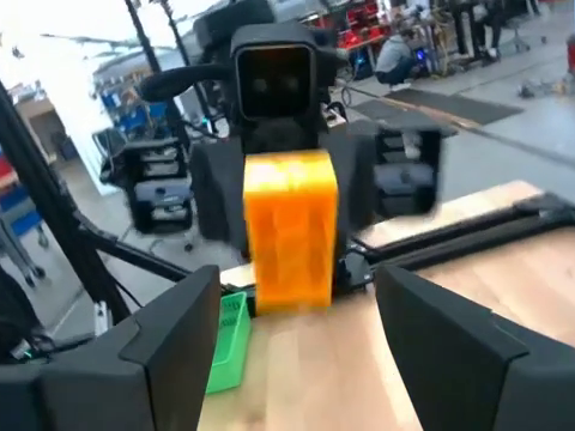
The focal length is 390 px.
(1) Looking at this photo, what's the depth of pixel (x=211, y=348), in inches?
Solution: 3.6 inches.
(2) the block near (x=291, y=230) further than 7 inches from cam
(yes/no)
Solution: No.
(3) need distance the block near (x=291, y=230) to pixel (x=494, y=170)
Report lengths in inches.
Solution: 117.9 inches.
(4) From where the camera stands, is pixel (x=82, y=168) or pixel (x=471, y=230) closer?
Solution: Pixel (x=471, y=230).
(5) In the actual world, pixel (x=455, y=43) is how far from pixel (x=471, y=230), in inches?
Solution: 231.2 inches.
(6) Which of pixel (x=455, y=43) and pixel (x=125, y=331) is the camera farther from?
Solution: Pixel (x=455, y=43).
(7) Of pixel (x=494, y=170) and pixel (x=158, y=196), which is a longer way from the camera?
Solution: Pixel (x=494, y=170).
